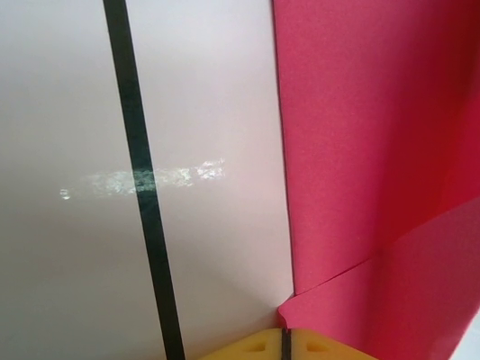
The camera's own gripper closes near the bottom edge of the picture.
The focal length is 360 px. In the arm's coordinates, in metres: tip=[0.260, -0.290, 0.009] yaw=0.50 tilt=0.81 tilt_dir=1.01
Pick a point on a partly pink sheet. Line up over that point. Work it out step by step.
Partly pink sheet: at (379, 102)
Where the gripper would land: (280, 343)
Offset right in the picture: about 0.033 m
Offset up in the picture: about 0.066 m
Picture right, in the arm's axes = (cos(yaw), sin(yaw)) = (cos(0.50), sin(0.50)) = (0.878, 0.479)
Picture up, in the arm's axes = (-sin(yaw), cos(yaw)) = (-0.479, 0.878)
Move = offset right * picture right + offset up * picture up = 0.033 * (0.878, 0.479) + 0.066 * (-0.479, 0.878) = (-0.003, 0.074) m
New position = tip + move = (0.260, -0.290) + (-0.003, 0.074) = (0.257, -0.216) m
Length of the move = sqrt((-0.003)^2 + 0.074^2) = 0.074 m
Lined up before the move (within 0.02 m)? 0.074 >= 0.02, so no
